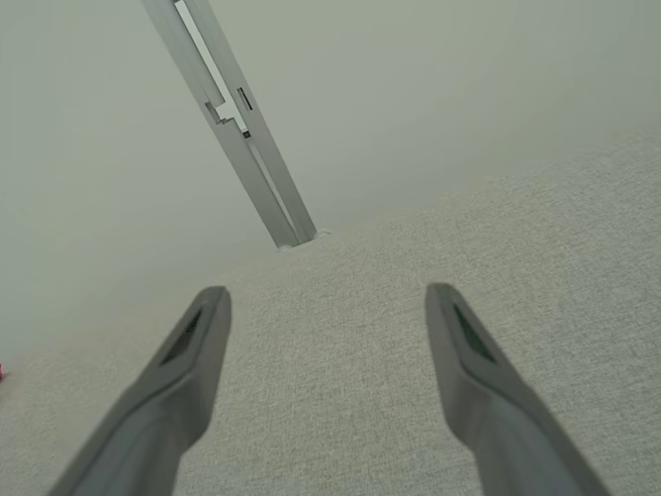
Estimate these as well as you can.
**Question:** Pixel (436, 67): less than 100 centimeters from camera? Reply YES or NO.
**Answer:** YES.

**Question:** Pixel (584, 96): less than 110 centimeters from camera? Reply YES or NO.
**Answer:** YES.

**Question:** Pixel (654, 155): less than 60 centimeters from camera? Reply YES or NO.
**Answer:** YES.

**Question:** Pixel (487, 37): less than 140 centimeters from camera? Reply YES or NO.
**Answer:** YES.

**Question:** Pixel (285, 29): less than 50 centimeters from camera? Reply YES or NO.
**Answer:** NO.

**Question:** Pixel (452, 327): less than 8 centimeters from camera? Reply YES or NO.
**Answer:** NO.

